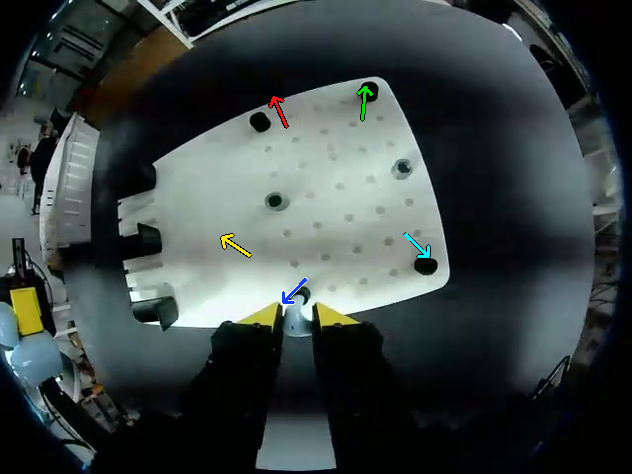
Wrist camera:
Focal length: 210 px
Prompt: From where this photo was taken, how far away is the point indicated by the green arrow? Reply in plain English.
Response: 0.113 meters or so.

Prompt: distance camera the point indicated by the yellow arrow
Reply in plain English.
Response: It's 0.142 meters away.

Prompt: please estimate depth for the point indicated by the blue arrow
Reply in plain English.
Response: It's about 0.133 meters away.

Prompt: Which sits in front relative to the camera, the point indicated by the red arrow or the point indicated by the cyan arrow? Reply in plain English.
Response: The point indicated by the cyan arrow is in front.

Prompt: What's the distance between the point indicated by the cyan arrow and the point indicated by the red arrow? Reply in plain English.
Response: I'd say 0.164 meters.

